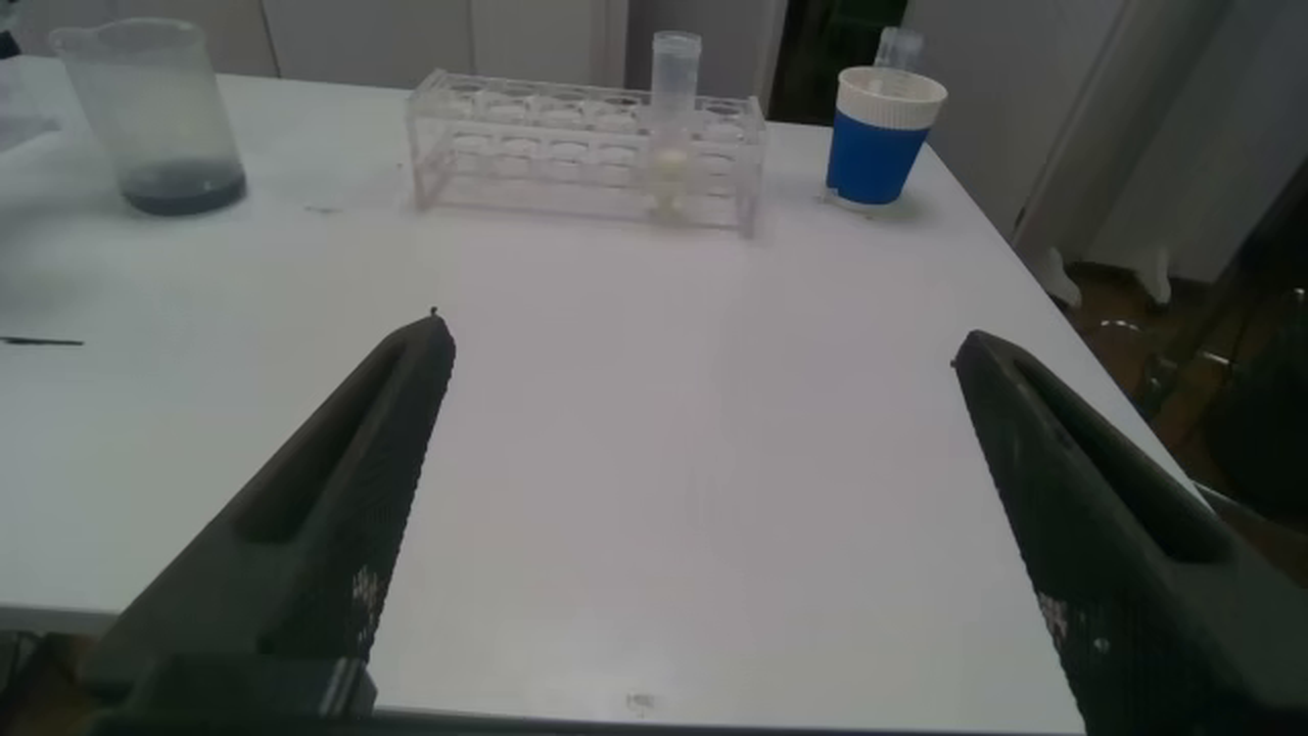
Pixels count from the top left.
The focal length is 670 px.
The breadth of the cup at (888, 101) is about 6.2 cm.
The estimate for the length of the cup at (888, 101) is 9.7 cm.
